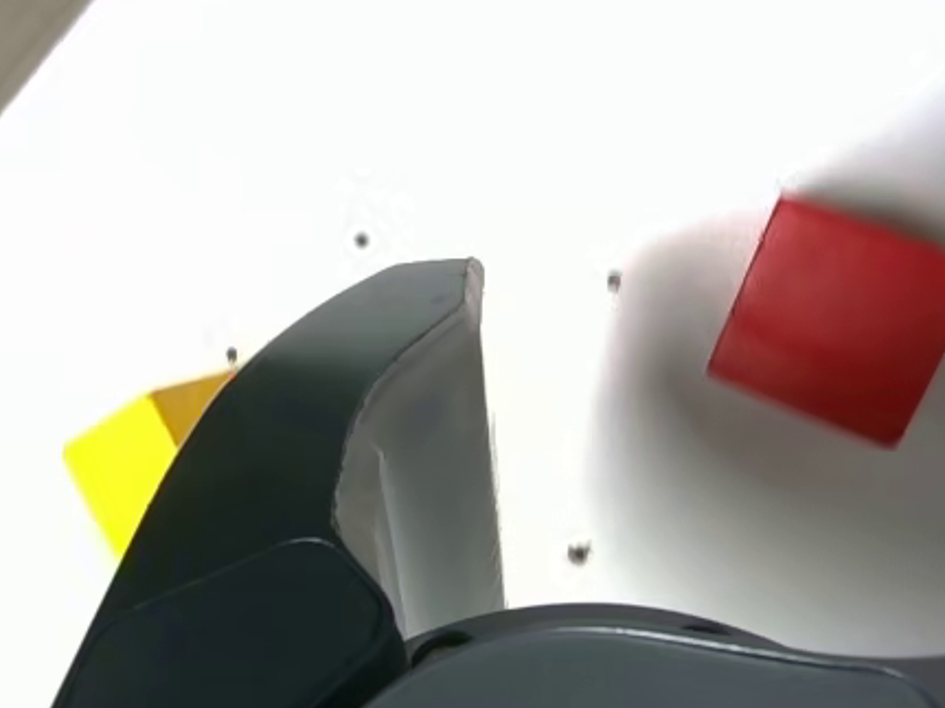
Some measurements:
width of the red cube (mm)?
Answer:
About 42 mm.
